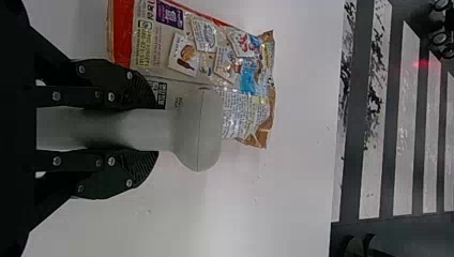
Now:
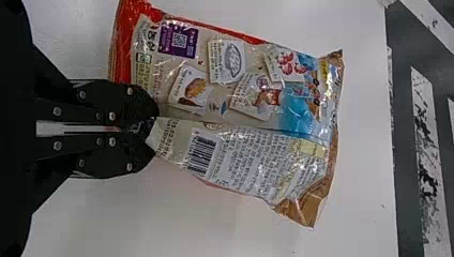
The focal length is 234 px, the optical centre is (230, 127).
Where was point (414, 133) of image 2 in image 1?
[369, 57]
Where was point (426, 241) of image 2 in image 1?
[366, 148]
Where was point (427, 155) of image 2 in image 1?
[377, 78]
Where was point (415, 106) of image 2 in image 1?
[374, 31]
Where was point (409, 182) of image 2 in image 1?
[360, 103]
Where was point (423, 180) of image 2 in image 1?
[371, 100]
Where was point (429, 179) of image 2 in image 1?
[376, 98]
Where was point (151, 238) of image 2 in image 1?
[168, 166]
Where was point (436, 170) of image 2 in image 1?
[382, 90]
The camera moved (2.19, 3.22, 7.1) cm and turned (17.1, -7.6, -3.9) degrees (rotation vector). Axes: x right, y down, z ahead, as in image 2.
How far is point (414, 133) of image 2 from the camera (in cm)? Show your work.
In image 1: (369, 57)
Lens distortion: small
Corrected for the turn = (369, 57) rotated by (-17.1, 7.6, 3.9) degrees = (411, 137)
Shift in y = 137 - 133 = 4 px, too small to triangulate
Depth by eye: about 202.6 cm
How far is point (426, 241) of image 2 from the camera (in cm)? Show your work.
In image 1: (366, 148)
Lens distortion: small
Corrected for the turn = (366, 148) rotated by (-17.1, 7.6, 3.9) degrees = (421, 241)
Shift in x = 421 - 426 = -5 px, too small to triangulate
Depth by eye: about 172.0 cm
